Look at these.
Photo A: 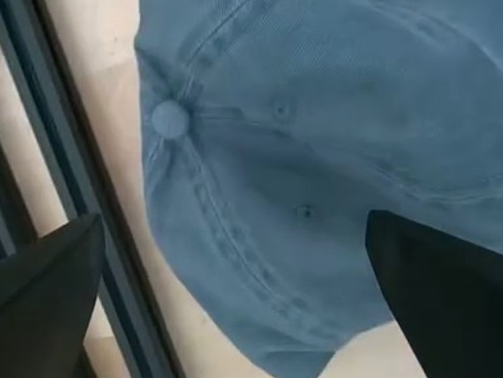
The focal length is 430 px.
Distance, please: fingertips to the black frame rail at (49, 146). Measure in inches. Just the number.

4.6

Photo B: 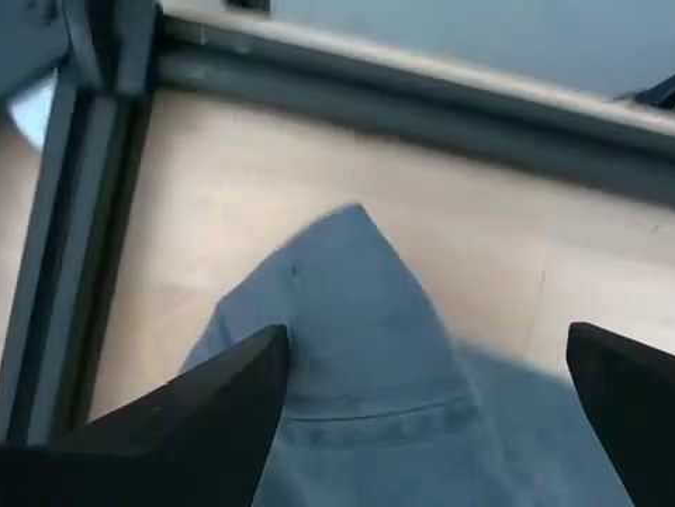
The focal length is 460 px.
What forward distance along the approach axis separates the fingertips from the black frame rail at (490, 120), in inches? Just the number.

1.8

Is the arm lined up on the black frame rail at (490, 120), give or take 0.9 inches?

no

